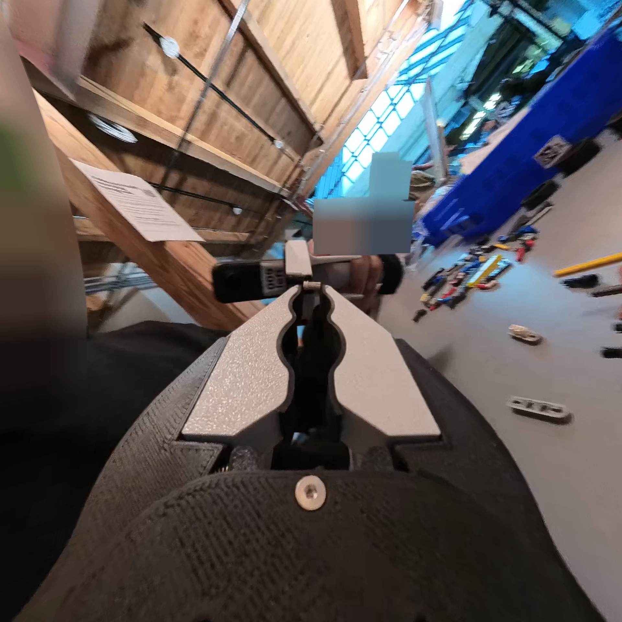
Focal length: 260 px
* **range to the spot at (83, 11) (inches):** 44
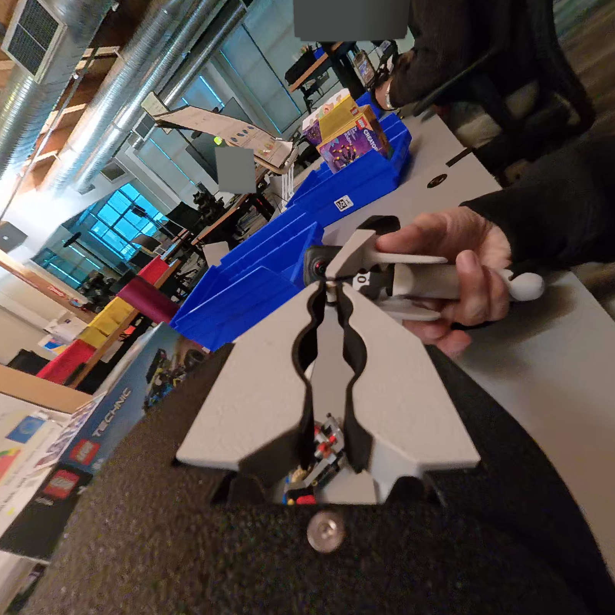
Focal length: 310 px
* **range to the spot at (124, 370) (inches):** 15
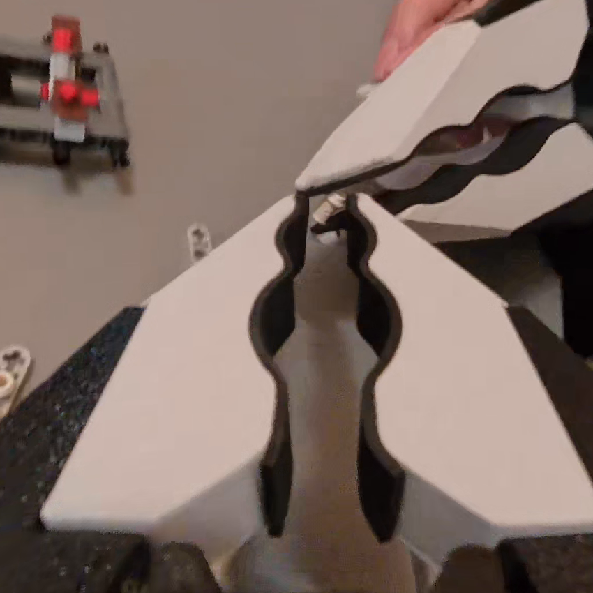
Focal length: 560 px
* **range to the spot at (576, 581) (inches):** 2
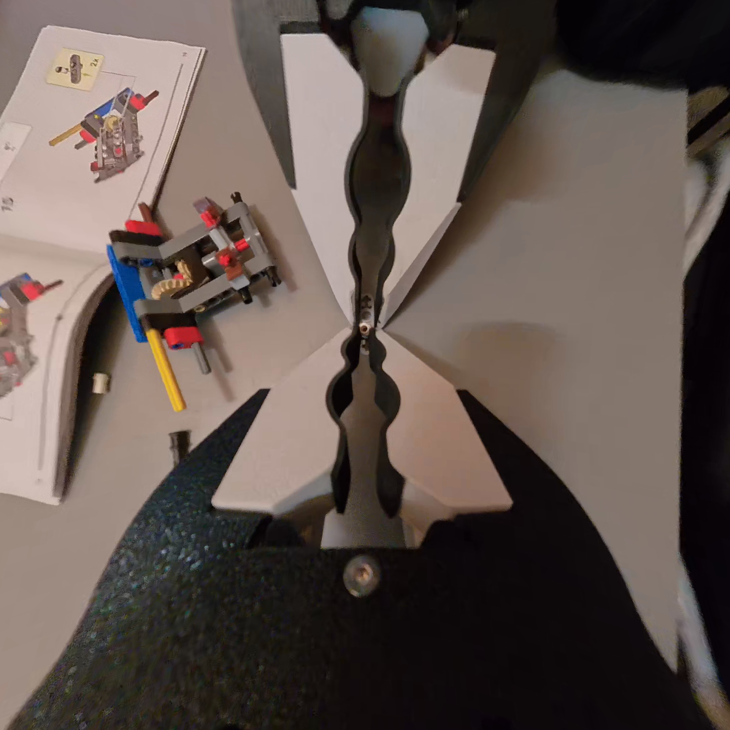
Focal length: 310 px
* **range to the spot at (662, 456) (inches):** 6
